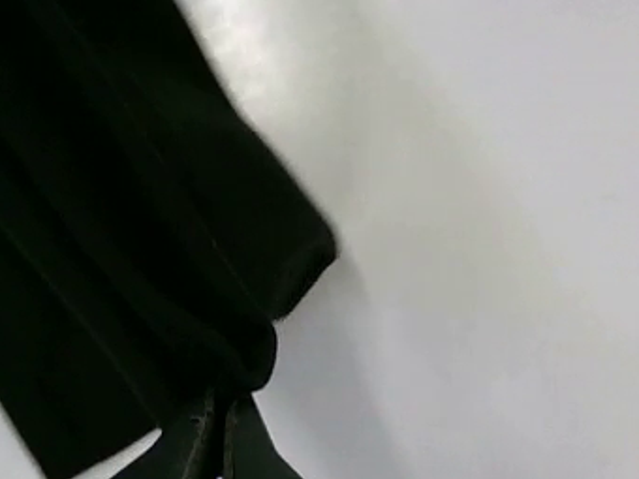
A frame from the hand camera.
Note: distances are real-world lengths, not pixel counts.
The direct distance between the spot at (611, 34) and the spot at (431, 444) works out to 18.1 centimetres.
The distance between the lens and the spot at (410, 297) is 31.3 centimetres.
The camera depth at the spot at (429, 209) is 31.0 centimetres.
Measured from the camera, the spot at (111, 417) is 30.5 centimetres away.
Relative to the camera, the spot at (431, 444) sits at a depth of 31.9 centimetres.
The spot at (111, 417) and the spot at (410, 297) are 13.7 centimetres apart.
